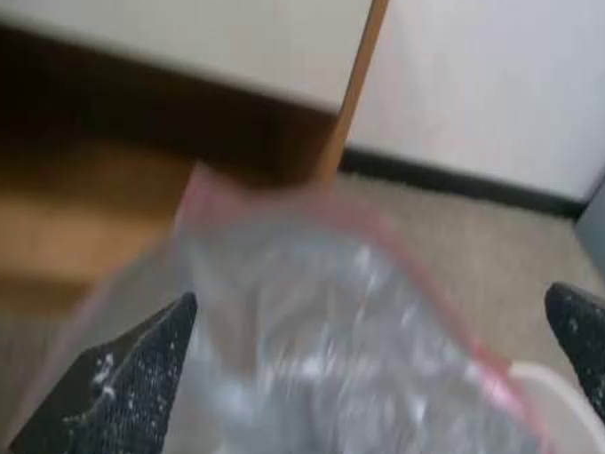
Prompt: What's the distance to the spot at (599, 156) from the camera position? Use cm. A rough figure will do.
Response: around 95 cm

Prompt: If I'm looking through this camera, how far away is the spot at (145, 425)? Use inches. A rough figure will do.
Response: around 4 in

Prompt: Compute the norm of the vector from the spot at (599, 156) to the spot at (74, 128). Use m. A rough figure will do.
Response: around 1.05 m

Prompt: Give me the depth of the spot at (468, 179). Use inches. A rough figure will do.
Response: around 36 in

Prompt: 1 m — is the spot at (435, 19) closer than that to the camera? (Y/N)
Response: Y

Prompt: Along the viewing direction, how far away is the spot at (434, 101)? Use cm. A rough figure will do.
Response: around 81 cm

